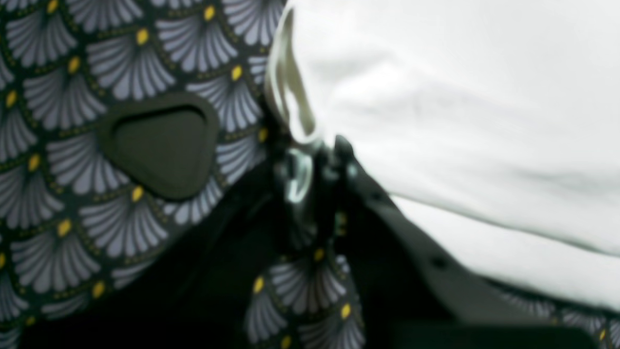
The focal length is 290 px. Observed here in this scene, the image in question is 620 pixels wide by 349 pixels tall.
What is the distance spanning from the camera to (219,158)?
0.118m

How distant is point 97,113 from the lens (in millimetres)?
110

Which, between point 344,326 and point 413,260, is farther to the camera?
point 344,326

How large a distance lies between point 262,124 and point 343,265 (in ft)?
0.228

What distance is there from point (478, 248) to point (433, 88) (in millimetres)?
70

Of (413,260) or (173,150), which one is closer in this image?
(413,260)

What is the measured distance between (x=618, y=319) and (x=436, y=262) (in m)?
0.143

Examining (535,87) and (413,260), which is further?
(535,87)

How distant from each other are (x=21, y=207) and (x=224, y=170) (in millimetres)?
78

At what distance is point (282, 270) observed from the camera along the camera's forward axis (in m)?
0.122

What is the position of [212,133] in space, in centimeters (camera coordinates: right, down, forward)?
(-3.9, -1.7, 11.5)

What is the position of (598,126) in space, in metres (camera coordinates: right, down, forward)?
(0.128, -0.021, 0.127)

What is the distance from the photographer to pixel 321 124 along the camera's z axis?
11.0cm

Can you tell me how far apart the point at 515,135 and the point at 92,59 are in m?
0.176

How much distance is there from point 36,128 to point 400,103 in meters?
0.144

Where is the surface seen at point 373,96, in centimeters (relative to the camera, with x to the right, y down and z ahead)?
(2.6, -3.1, 11.5)

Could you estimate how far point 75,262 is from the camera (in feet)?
0.363

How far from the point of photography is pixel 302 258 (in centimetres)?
12.3

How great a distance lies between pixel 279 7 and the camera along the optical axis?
120 mm

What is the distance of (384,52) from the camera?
116 millimetres

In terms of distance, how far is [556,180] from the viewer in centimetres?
12.5
